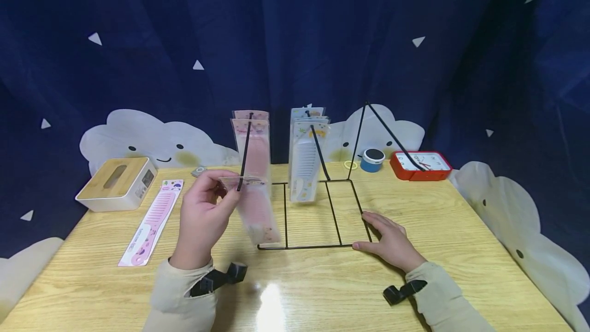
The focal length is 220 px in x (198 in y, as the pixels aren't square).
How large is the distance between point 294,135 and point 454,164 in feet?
1.684

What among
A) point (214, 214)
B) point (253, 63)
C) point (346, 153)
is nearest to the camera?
point (214, 214)

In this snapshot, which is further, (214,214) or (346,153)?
(346,153)

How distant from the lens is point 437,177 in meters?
0.627

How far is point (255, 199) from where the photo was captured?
1.138ft

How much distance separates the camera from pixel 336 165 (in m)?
0.698

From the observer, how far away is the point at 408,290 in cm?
39.0

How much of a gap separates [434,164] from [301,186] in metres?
0.430

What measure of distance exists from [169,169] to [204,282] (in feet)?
1.654

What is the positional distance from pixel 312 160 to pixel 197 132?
0.349 metres

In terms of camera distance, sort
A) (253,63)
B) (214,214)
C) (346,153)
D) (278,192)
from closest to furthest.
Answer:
(214,214) → (253,63) → (278,192) → (346,153)

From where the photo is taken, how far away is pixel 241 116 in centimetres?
40.7

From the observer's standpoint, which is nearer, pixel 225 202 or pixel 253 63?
pixel 225 202

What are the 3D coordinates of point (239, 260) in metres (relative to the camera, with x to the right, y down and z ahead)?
(-0.113, 0.224, 0.472)

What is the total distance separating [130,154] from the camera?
638mm

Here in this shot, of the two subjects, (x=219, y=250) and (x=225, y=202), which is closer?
(x=225, y=202)

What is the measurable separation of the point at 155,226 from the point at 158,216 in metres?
0.032

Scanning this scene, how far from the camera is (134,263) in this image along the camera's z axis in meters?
0.463

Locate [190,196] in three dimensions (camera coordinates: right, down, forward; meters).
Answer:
(-0.132, 0.045, 0.288)

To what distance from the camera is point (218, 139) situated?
618 mm

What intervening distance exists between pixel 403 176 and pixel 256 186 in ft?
1.601

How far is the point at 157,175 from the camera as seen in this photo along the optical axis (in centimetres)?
66.1

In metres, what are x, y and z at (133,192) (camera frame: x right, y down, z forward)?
(-0.406, 0.077, 0.565)
